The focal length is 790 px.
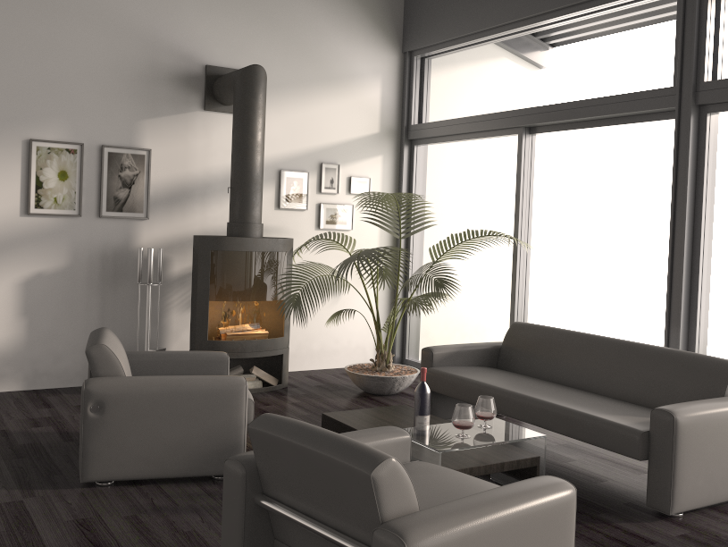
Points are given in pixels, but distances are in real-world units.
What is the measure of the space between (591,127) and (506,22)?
1.23 metres

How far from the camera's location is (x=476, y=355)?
5707mm

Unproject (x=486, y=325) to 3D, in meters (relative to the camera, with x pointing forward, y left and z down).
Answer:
(8.51, -1.31, 0.56)

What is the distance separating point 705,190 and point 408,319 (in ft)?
11.2

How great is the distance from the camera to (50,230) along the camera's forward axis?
611 centimetres

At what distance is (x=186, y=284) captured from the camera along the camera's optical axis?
265 inches

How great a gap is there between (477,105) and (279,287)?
3.21 meters

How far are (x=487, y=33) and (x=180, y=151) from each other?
2782 mm

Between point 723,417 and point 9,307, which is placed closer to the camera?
point 723,417

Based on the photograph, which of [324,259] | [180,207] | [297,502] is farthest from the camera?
[324,259]

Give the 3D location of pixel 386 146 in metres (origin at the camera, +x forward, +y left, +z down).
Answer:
(7.67, -0.22, -1.24)

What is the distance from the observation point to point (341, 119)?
24.2 feet

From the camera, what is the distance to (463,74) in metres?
8.10

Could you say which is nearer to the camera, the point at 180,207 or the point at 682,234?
the point at 682,234

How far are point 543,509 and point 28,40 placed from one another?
5217mm

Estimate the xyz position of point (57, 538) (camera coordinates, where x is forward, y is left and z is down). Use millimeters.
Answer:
(3393, 1297, 1120)

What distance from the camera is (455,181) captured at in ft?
26.7

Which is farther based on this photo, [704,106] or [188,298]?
[188,298]

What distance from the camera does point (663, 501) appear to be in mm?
3908

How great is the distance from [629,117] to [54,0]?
173 inches

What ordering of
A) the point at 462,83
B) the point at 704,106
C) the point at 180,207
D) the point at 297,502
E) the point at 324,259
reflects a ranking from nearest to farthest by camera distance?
the point at 297,502 < the point at 704,106 < the point at 180,207 < the point at 324,259 < the point at 462,83

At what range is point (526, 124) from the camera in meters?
6.27

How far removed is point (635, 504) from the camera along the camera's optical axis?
4.12 meters
